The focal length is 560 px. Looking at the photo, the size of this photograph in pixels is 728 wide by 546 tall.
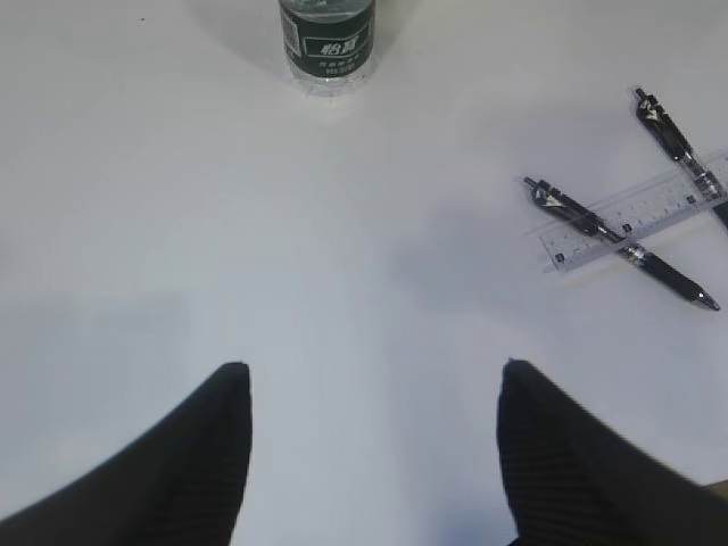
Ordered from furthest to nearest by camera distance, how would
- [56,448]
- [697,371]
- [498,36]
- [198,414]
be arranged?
[498,36], [697,371], [56,448], [198,414]

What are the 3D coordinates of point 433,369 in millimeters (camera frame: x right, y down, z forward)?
(43, 71, 348)

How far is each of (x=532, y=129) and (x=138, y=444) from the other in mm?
367

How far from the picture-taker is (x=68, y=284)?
0.352 m

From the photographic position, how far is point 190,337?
0.347m

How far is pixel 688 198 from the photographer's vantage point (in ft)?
1.263

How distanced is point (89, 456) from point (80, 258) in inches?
4.72

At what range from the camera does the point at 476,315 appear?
14.13 inches

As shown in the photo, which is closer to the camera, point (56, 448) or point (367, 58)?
point (56, 448)

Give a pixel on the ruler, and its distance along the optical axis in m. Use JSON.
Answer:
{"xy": [648, 211], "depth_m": 0.383}

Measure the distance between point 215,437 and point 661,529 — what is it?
0.216 ft

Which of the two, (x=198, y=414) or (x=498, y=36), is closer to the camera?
(x=198, y=414)

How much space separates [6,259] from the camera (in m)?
0.354

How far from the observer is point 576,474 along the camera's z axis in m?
0.082

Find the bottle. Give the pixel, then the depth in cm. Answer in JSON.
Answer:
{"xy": [328, 40], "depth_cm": 33.2}

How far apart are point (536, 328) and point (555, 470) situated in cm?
28.1

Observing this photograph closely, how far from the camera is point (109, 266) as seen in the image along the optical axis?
35.6 cm

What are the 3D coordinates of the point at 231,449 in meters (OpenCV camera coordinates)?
(-0.024, 0.036, 0.103)

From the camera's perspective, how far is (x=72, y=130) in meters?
0.380
